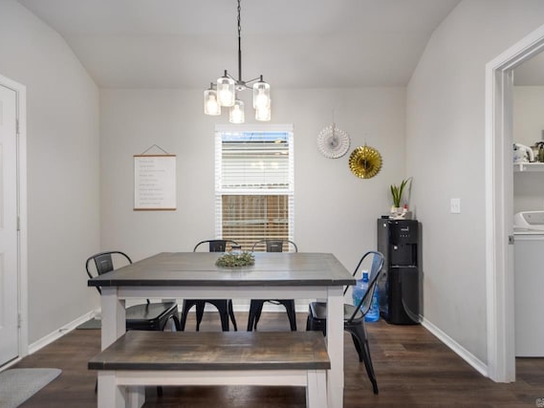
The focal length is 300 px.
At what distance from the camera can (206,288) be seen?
5.49 ft

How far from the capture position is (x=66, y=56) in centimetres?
300

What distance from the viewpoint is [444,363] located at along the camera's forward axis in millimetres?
2243

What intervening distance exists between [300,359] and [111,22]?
10.8ft

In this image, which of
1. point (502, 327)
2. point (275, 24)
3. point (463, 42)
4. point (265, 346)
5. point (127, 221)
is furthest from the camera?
point (127, 221)

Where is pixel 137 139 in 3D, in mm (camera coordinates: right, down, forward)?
(-1592, -757, 3536)

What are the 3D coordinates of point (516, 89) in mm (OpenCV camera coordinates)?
(2482, -1162, 2945)

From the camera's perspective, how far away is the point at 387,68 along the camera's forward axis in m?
3.22

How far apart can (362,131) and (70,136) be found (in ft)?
10.3

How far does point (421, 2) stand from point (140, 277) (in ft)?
10.1

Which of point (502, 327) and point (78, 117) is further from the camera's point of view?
point (78, 117)

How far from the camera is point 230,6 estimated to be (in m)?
2.59

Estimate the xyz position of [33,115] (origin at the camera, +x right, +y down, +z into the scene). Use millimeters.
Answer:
(-2049, -765, 2594)

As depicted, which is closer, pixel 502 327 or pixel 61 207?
pixel 502 327

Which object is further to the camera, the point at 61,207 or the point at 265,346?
the point at 61,207

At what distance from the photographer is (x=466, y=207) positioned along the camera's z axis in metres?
2.32

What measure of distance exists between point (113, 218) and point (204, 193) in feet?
3.64

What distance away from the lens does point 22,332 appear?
246 centimetres

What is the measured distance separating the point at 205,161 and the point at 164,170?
485mm

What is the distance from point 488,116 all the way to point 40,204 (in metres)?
3.68

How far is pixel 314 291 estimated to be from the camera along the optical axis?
5.51 ft

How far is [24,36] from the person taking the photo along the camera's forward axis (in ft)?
8.22

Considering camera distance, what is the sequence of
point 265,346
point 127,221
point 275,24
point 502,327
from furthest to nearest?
point 127,221 → point 275,24 → point 502,327 → point 265,346
